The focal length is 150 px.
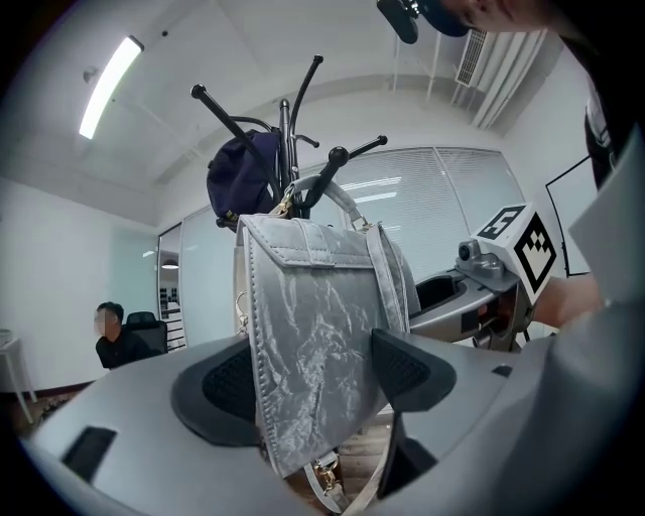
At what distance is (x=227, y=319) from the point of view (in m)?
1.408

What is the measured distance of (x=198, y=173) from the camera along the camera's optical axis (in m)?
1.741

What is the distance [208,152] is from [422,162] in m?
2.879

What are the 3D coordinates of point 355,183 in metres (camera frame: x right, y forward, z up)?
(0.303, 1.306, 0.685)

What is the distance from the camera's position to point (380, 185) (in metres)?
1.261

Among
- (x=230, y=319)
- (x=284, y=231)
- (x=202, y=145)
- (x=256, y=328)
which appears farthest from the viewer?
(x=202, y=145)

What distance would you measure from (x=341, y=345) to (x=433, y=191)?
1.627 m

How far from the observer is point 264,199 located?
0.243 m

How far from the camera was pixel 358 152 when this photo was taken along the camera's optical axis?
25.3 centimetres

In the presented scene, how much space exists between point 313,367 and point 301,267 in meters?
0.053

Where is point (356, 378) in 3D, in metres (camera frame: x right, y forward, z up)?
(0.020, 0.074, -0.070)

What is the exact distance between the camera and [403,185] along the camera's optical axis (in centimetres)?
122.1

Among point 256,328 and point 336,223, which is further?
point 336,223

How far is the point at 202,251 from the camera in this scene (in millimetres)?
1583

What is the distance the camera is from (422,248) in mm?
1140

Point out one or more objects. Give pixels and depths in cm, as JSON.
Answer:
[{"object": "bag", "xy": [313, 344], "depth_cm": 7.1}]

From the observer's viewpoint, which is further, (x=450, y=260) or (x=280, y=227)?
(x=450, y=260)

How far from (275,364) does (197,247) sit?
87.25 inches
